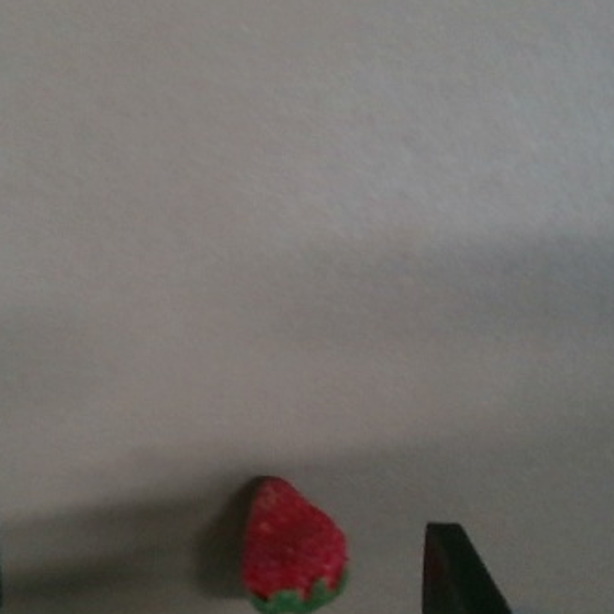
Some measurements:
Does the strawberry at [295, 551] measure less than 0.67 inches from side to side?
Nope.

